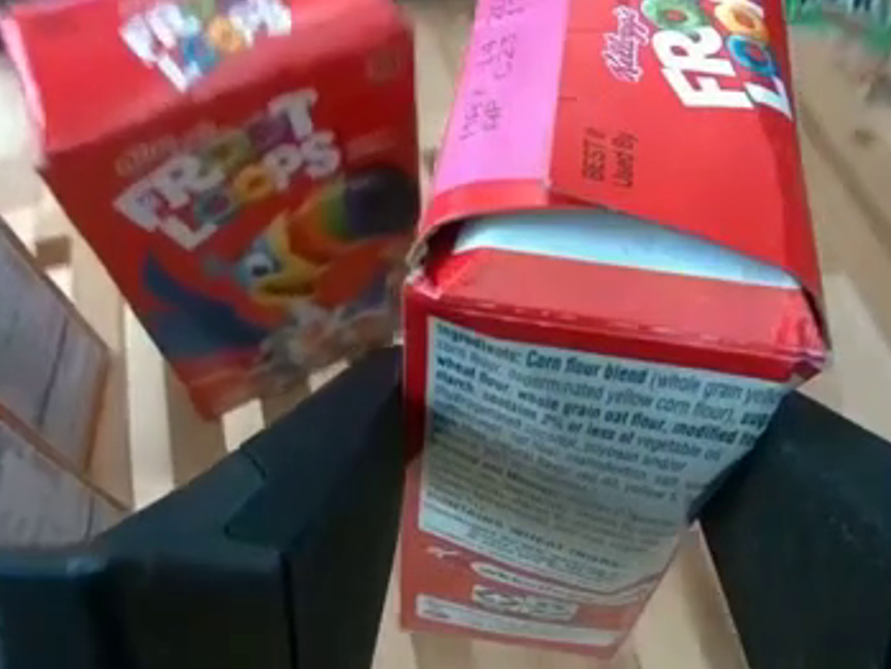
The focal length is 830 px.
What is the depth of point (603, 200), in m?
0.073
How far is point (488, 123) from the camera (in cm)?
8.1
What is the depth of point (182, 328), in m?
0.195
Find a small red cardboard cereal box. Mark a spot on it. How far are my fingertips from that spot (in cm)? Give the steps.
Where the fingertips would meet: at (557, 387), depth ≈ 11.0 cm
Small red cardboard cereal box: at (613, 282), depth ≈ 7.3 cm
Forward = object depth - fingertip depth = 7.3 - 11.0 = -3.7 cm
Right of the fingertips ≈ 0.2 cm
Down from the fingertips ≈ -1.6 cm
Total distance = sqrt(forward^2 + right^2 + down^2) = sqrt((-3.7)^2 + 0.2^2 + (-1.6)^2) = 4.0 cm
